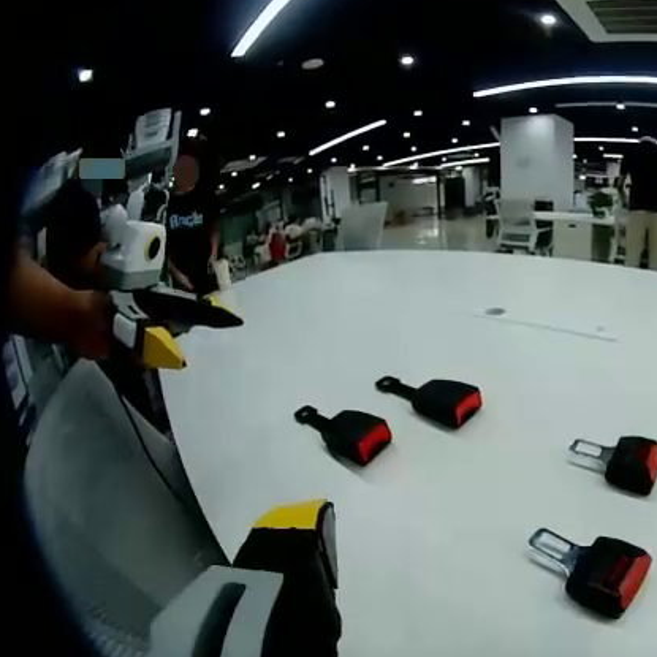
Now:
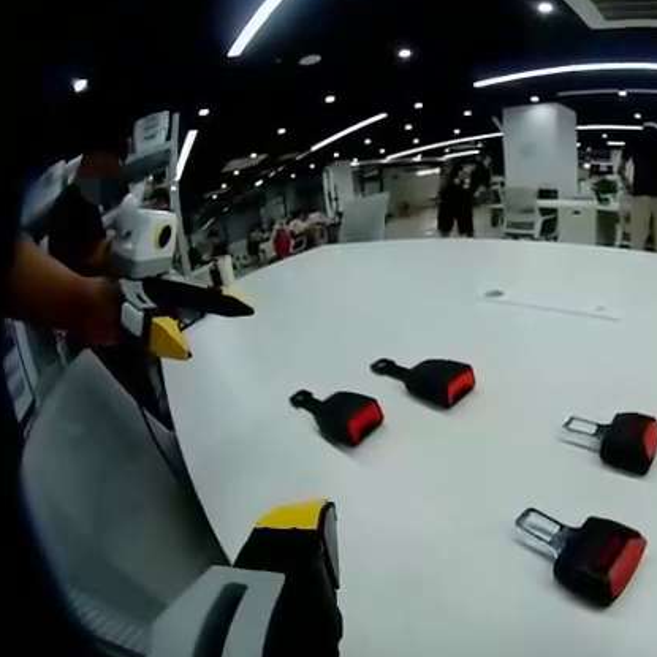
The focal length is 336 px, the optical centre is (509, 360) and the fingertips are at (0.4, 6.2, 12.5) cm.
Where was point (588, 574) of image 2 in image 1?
[599, 589]
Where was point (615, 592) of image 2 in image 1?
[623, 606]
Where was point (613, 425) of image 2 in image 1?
[617, 447]
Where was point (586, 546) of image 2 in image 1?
[597, 564]
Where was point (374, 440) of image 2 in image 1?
[383, 460]
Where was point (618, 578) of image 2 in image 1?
[626, 593]
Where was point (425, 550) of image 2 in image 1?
[438, 567]
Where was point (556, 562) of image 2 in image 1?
[568, 579]
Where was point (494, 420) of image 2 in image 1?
[501, 441]
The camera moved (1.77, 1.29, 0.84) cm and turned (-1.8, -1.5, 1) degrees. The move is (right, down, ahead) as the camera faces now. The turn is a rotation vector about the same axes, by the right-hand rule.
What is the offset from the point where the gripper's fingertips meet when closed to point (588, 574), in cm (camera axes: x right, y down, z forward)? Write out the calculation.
In image 1: (599, 589)
Lens distortion: too large to triangulate
Depth ≈ 16.6 cm
Right of the camera ≈ 4.7 cm
Down from the camera ≈ 12.7 cm
Offset = (right, down, depth) − fingertips = (4.7, 12.7, 16.6) − (0.4, 6.2, 12.5) = (4.3, 6.5, 4.1) cm
Would closing now pinch that exact spot? no
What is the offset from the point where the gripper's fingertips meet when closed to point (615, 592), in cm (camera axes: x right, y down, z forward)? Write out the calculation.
In image 1: (623, 606)
Lens distortion: too large to triangulate
Depth ≈ 15.7 cm
Right of the camera ≈ 6.3 cm
Down from the camera ≈ 13.8 cm
Offset = (right, down, depth) − fingertips = (6.3, 13.8, 15.7) − (0.4, 6.2, 12.5) = (5.9, 7.6, 3.2) cm
Would closing now pinch that exact spot? no
